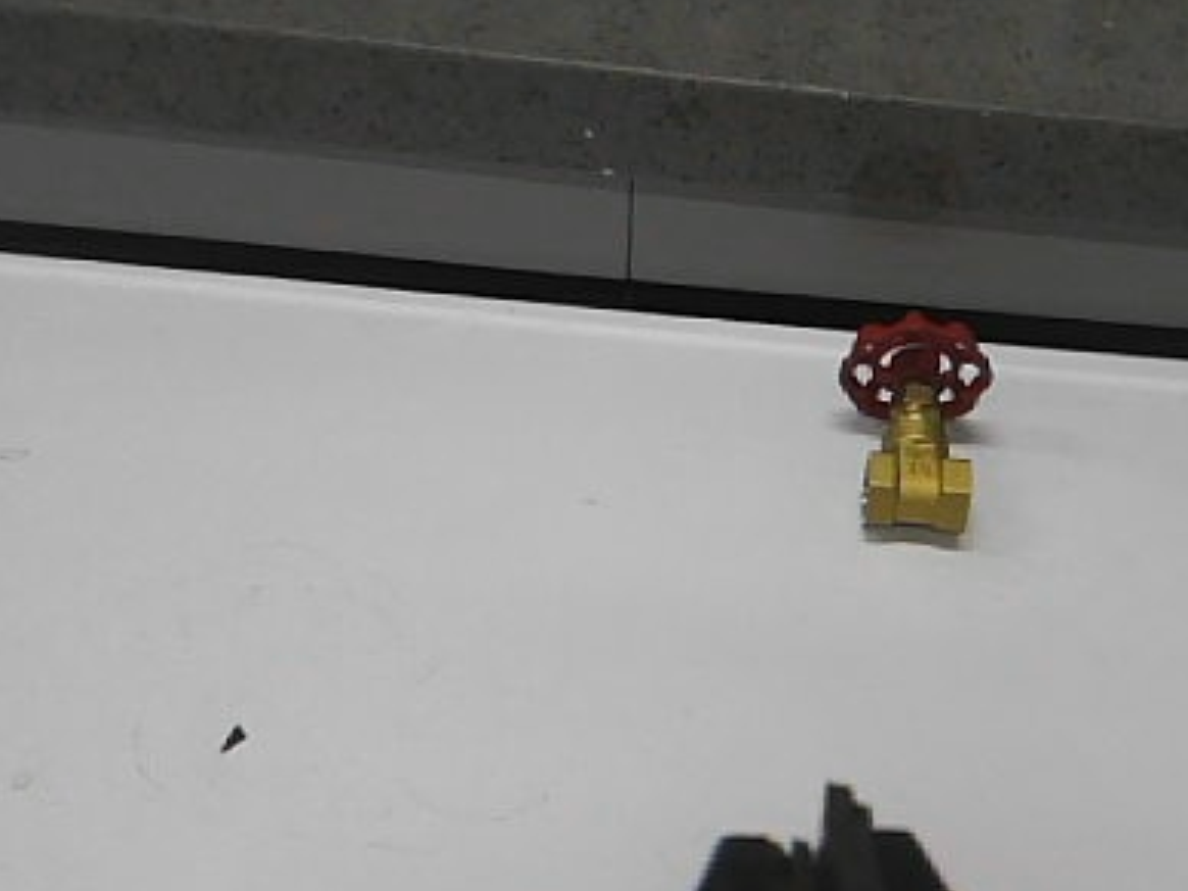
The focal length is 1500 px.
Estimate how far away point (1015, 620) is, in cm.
46.9
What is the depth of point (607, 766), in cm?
41.1
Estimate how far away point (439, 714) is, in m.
0.420
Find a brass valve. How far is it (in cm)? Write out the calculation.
Location: (913, 372)
Edge pixels: (891, 525), (925, 320)
Span in the image = sqrt((925 - 891)**2 + (525 - 320)**2) = 208 px
Real span ~ 7.1 cm
Distance from the camera = focal length * real span / span in the image = 1500 * 7.1 / 208 = 51.2 cm
